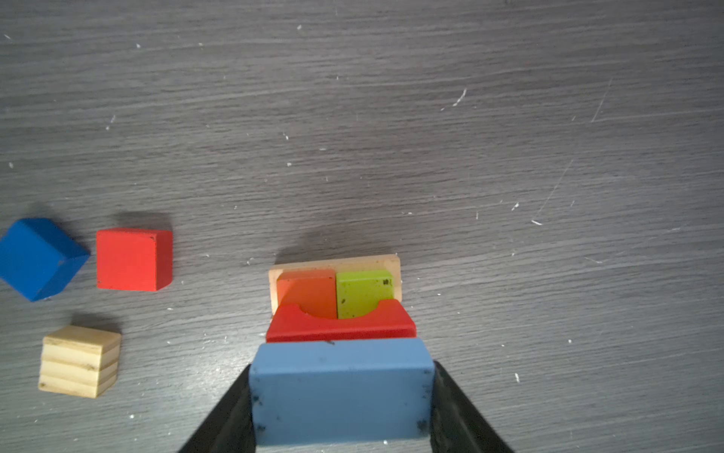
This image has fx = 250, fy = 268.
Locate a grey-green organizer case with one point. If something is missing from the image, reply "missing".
missing
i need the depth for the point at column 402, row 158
About 15.2 centimetres.
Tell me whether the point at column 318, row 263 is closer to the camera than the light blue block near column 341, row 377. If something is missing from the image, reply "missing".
No.
